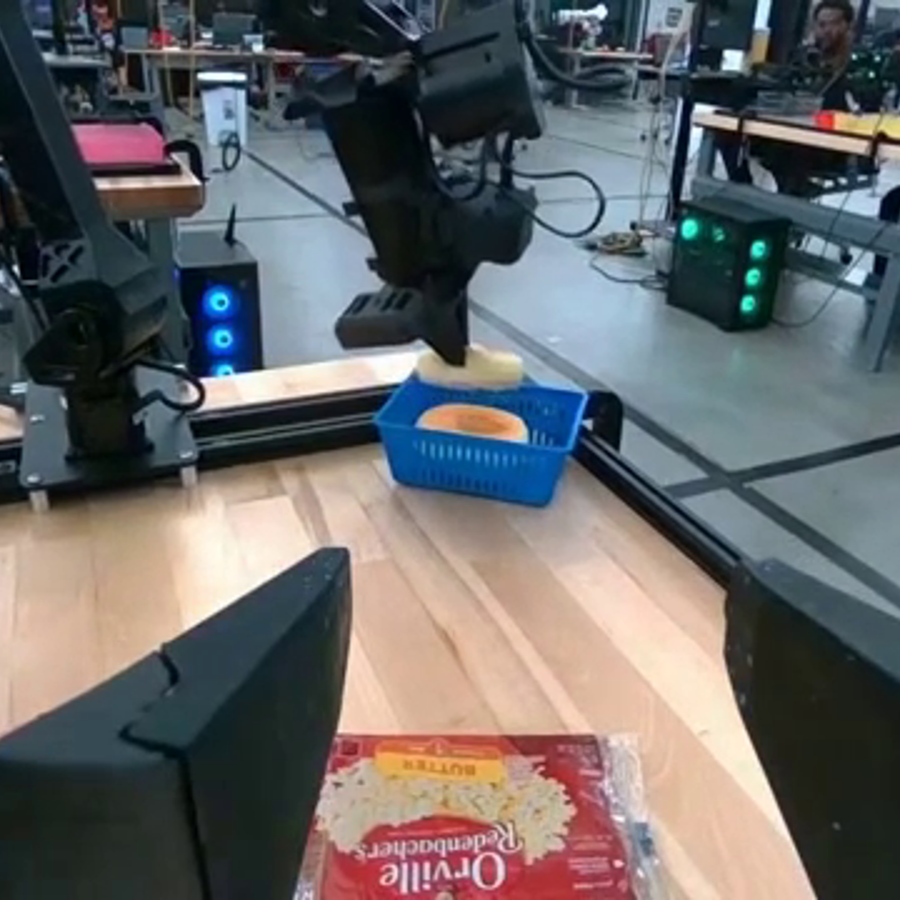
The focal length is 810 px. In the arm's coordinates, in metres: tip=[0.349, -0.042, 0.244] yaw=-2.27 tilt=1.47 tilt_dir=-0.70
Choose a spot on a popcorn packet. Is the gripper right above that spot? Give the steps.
Popcorn packet: pixel (478, 818)
Going straight down, the gripper lands: below the image
Gap right in the image ≈ -0.002 m
Gap up in the image ≈ 0.167 m
Image right, in the arm's axes = (cos(yaw), sin(yaw)) = (cos(-2.27), sin(-2.27)) = (-0.644, -0.765)
Image up, in the arm's axes = (-sin(yaw), cos(yaw)) = (0.765, -0.644)
Move = gap right × image right + gap up × image up = -0.002 × (-0.644, -0.765) + 0.167 × (0.765, -0.644) = (0.129, -0.106) m
Goal = tip + move = (0.349, -0.042) + (0.129, -0.106) = (0.478, -0.148) m
Length of the move = √(0.129² + (-0.106)²) = 0.167 m
Lined up (within 0.02 m)? 0.167 ≥ 0.02, so no
